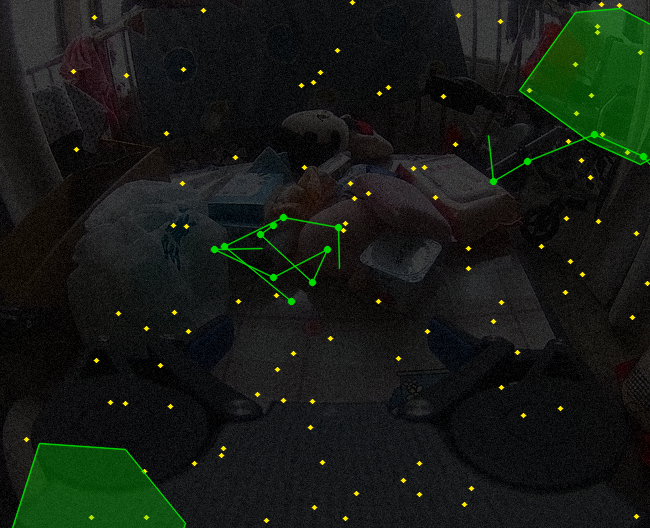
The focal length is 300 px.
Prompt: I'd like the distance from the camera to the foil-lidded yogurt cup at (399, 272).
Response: 25.8 cm

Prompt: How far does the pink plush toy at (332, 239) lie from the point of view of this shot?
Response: 29.8 cm

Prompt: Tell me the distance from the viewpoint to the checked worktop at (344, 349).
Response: 27.0 cm

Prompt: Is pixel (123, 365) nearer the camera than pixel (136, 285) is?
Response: yes

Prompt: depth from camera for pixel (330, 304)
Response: 31.4 cm

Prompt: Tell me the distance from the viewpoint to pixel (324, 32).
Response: 117.5 cm

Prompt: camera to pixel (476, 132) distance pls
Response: 134.7 cm

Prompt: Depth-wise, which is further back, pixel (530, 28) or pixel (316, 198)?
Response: pixel (530, 28)

